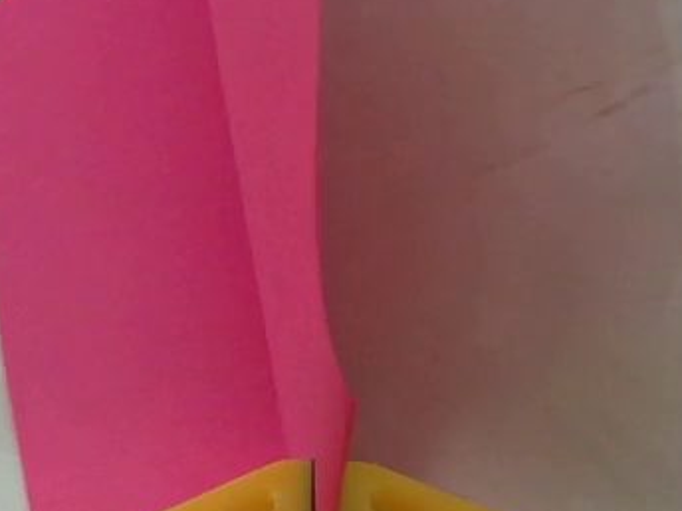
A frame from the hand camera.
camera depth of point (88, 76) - 17.2 cm
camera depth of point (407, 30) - 12.8 cm
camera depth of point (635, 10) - 10.9 cm
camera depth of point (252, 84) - 14.8 cm
